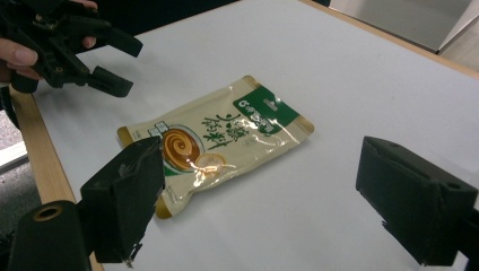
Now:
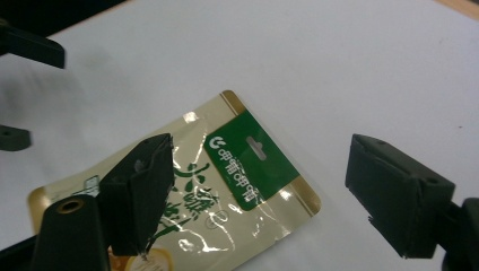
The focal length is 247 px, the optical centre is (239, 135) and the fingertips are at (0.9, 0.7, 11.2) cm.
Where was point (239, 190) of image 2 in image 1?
[262, 126]
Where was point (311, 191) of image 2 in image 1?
[308, 122]
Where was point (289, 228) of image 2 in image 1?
[297, 142]
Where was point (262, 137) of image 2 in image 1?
[274, 99]
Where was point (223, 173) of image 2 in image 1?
[250, 118]
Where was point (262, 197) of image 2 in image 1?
[277, 129]
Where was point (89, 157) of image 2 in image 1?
[154, 112]
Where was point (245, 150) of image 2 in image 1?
[263, 106]
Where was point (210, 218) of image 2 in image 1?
[245, 141]
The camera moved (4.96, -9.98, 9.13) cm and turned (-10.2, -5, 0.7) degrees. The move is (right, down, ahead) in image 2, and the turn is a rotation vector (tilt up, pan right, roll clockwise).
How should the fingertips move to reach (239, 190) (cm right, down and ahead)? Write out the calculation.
Same point in image 1: (262, 126)
Lens distortion: small
Without the rotation = (262, 126) rotated by (10.2, 5, -0.7) degrees = (284, 80)
Shift in y = 80 - 190 = -110 px
Pixels from centre = 80 - 135 = -55 px
Depth = (focal length * move down - pixels from centre * move ahead) / shift = (247 * (-9.98) - (-55) * 9.13) / (-110) = (-2465.06 - (-502.15)) / (-110) = -1962.91 / (-110) = 17.8 cm
Right of the camera = (x - centre x) * depth / focal length = (239 - 239) * 17.8 / 247 = 0.0 cm
Down from the camera = (y - centre y) * depth / focal length = (190 - 135) * 17.8 / 247 = 4.0 cm
From the fingertips = (right, down, depth) - fingertips = (0.0, 4.0, 17.8) - (0.9, 0.7, 11.2) = (-0.9, 3.3, 6.6) cm
Would the fingertips close on that exact spot? no
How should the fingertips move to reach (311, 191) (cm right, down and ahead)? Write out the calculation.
Same point in image 1: (308, 122)
Lens distortion: small
Without the rotation = (308, 122) rotated by (10.2, 5, -0.7) degrees = (334, 75)
Shift in y = 75 - 191 = -116 px
Pixels from centre = 75 - 135 = -60 px
Depth = (focal length * move down - pixels from centre * move ahead) / shift = (247 * (-9.98) - (-60) * 9.13) / (-116) = (-2465.06 - (-547.8)) / (-116) = -1917.26 / (-116) = 16.5 cm
Right of the camera = (x - centre x) * depth / focal length = (311 - 239) * 16.5 / 247 = 4.8 cm
Down from the camera = (y - centre y) * depth / focal length = (191 - 135) * 16.5 / 247 = 3.7 cm
From the fingertips = (right, down, depth) - fingertips = (4.8, 3.7, 16.5) - (0.9, 0.7, 11.2) = (3.9, 3.0, 5.3) cm
Would the fingertips close on that exact spot? no
